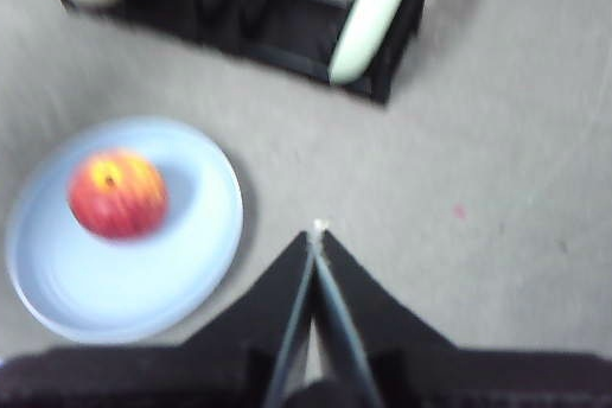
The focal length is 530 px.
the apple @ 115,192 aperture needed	3.0 in
